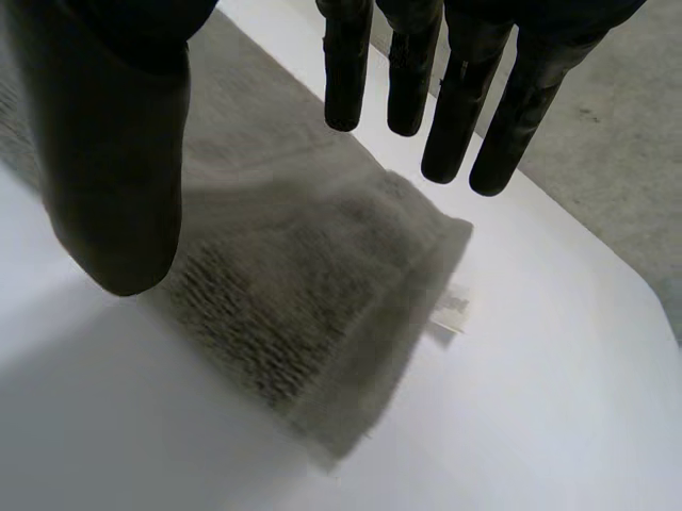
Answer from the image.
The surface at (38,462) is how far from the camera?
0.134 meters
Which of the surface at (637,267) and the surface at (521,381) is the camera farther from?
the surface at (637,267)
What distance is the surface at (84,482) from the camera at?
0.136 meters
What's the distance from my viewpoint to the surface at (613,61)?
0.516 meters
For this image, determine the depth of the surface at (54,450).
0.137 meters
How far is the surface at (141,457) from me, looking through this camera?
0.148 meters
